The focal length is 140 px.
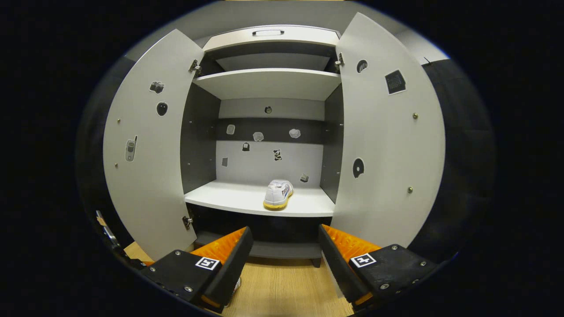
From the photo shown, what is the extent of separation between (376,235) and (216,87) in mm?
666

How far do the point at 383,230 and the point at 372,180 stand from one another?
0.096 meters

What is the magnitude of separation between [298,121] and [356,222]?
50.1 centimetres

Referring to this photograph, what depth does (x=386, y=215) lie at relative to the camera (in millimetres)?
140

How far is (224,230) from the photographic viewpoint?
0.515m

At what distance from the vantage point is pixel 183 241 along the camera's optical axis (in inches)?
12.32

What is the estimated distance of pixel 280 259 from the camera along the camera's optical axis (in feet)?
1.508

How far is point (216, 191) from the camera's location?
1.551 feet

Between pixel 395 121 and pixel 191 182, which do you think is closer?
pixel 395 121

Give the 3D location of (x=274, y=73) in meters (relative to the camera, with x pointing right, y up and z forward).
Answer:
(-0.025, 0.310, 0.353)

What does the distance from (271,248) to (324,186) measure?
351 millimetres

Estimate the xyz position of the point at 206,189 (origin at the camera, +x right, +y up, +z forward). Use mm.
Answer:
(-291, -121, 472)

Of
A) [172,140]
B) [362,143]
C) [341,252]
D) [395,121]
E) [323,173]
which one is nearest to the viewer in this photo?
[341,252]

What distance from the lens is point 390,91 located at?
130 millimetres

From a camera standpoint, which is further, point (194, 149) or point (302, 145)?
point (302, 145)

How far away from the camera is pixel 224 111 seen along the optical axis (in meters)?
0.590

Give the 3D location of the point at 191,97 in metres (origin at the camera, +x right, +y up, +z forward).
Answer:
(-0.319, 0.254, 0.366)

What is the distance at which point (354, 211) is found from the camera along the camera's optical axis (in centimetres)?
24.0

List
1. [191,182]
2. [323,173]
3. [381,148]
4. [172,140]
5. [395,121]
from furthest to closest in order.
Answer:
[323,173]
[191,182]
[172,140]
[381,148]
[395,121]

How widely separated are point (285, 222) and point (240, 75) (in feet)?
2.354

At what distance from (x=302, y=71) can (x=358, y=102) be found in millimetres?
217

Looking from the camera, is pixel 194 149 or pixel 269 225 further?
pixel 269 225

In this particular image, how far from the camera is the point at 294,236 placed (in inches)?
20.51
